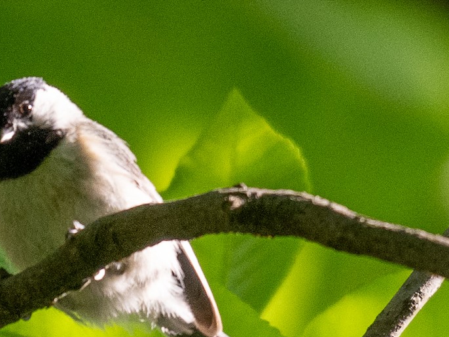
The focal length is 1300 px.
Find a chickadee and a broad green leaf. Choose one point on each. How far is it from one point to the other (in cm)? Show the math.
Chickadee: at (83, 190), depth ≈ 35.1 cm
Broad green leaf: at (249, 166), depth ≈ 34.7 cm
Offset in the image plane ≈ 4.5 cm
Depth offset = 35.1 − 34.7 = 0.4 cm
Total distance = √(offset in the image plane² + depth offset²) = √(4.5² + 0.4²) = 4.5 cm
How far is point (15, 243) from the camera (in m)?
0.362
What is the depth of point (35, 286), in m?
0.259
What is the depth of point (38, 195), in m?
0.353
